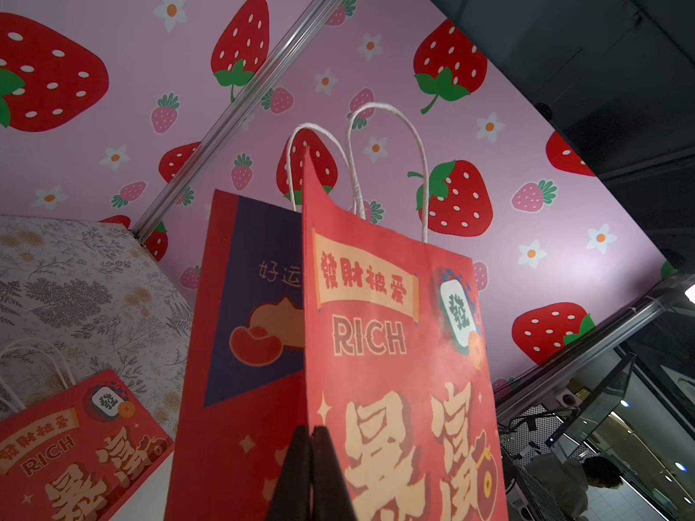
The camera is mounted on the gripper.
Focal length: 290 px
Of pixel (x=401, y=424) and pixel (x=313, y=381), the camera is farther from pixel (x=401, y=424).
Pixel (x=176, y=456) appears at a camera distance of nine centimetres.
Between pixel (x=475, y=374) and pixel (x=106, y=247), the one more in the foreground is pixel (x=475, y=374).
